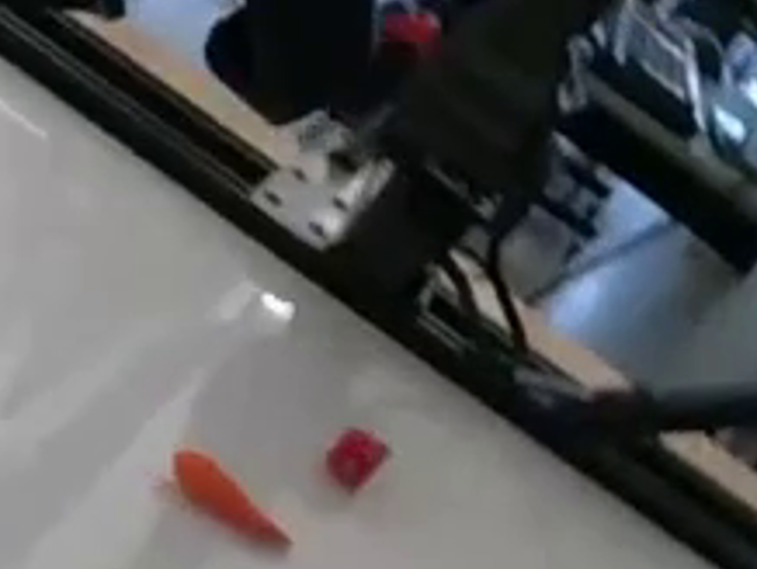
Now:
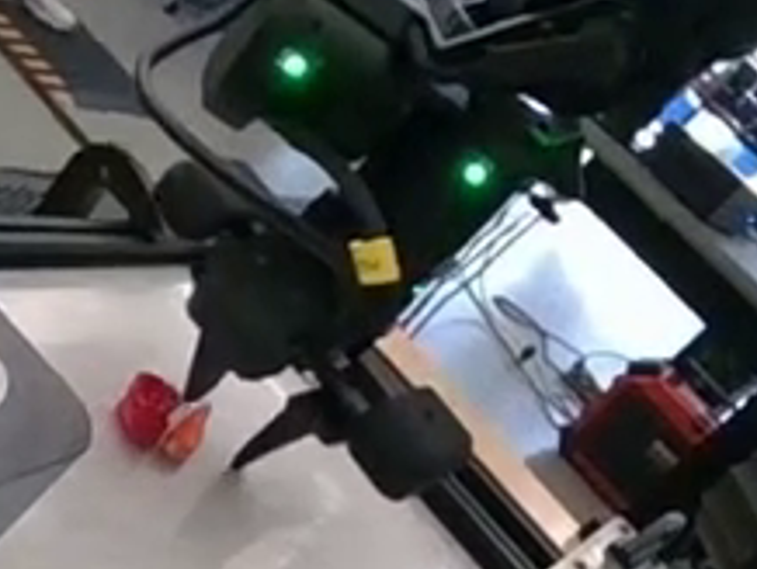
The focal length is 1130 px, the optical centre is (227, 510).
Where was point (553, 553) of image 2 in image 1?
[266, 166]
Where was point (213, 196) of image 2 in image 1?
out of view
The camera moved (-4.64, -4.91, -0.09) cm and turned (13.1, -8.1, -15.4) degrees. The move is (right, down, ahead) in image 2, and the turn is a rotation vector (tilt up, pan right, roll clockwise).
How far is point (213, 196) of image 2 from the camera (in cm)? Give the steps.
Match in image 1: out of view, so can't triangulate
Depth by eye ≈ 50.3 cm
